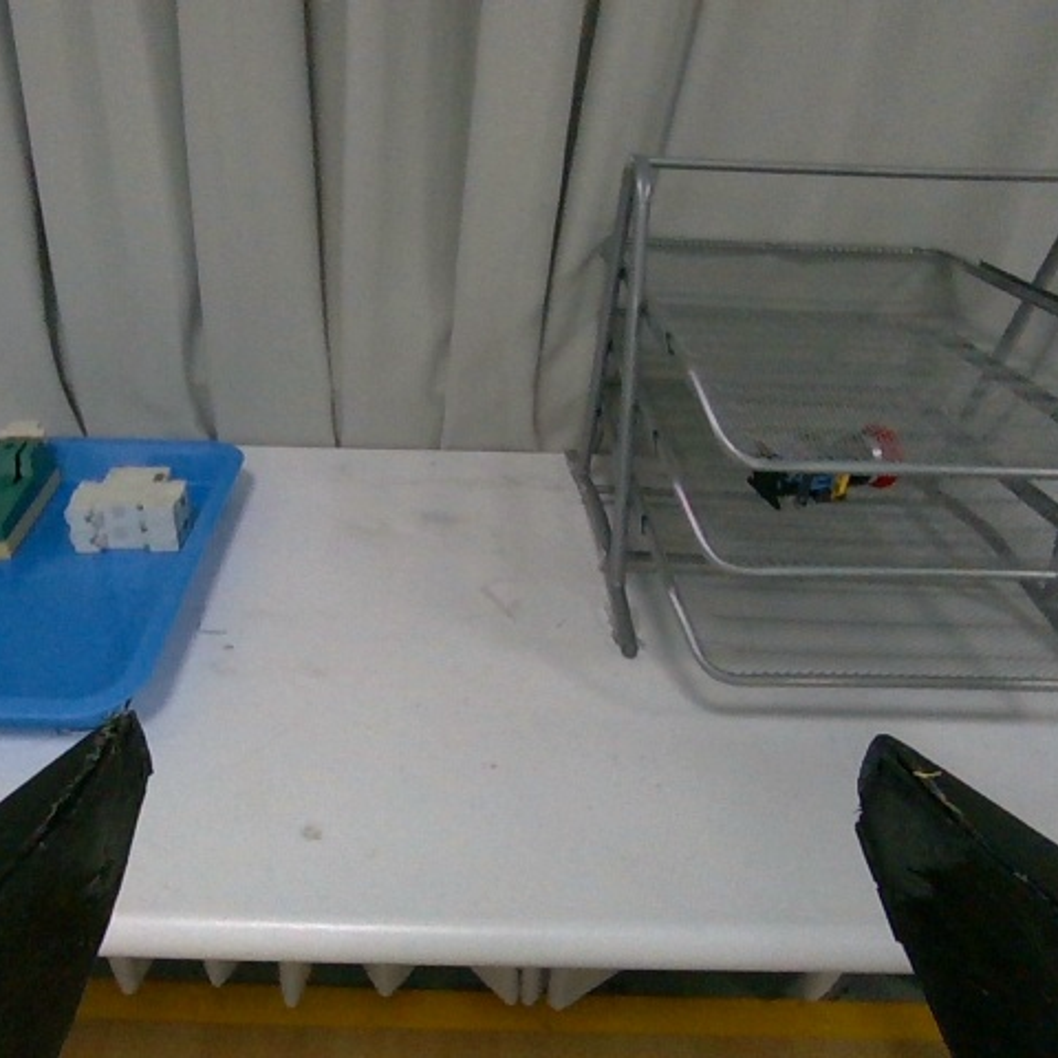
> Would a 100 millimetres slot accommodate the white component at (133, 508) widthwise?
Yes
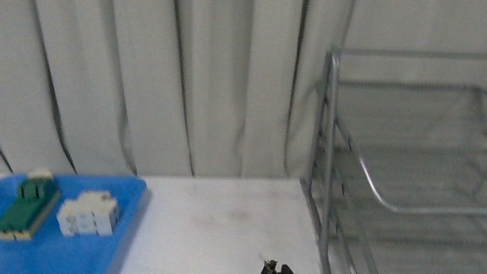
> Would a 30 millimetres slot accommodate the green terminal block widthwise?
No
